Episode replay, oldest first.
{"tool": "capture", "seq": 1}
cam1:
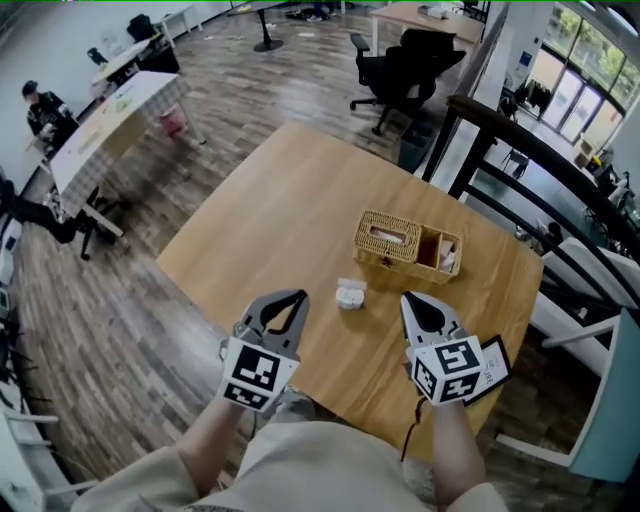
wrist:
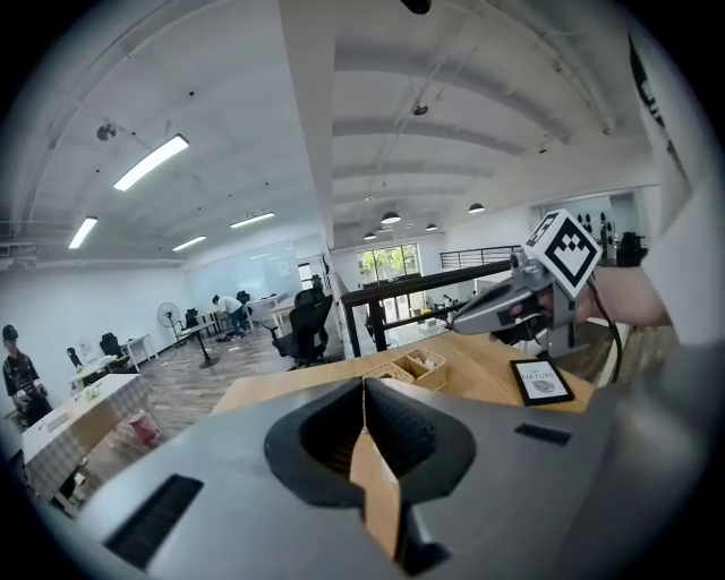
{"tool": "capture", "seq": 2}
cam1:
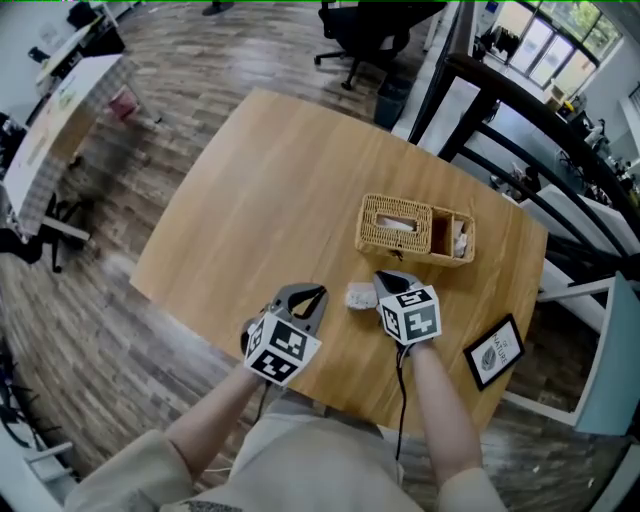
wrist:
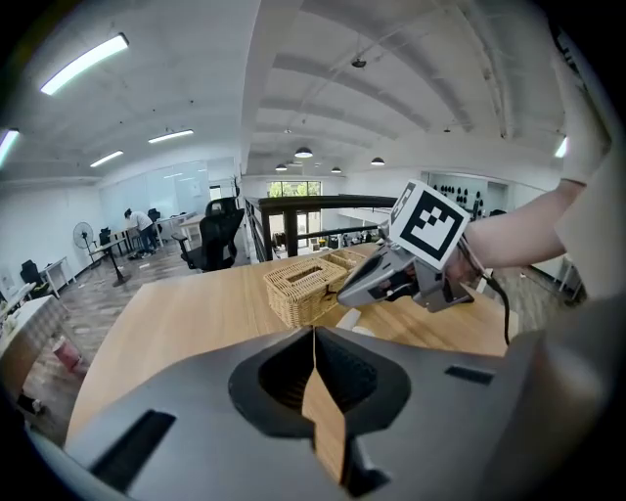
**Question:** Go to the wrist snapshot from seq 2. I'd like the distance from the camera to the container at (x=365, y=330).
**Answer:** 1.0 feet

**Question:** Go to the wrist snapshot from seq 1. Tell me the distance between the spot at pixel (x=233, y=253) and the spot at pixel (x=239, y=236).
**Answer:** 2.1 feet

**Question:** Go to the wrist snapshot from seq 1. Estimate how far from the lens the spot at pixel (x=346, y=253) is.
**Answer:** 24.5 feet

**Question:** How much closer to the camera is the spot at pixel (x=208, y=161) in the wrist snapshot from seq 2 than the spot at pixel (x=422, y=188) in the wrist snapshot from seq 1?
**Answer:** 5.0 feet

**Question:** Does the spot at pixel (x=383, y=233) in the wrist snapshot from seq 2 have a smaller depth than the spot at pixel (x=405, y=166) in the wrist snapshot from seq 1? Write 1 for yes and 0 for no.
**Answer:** 1

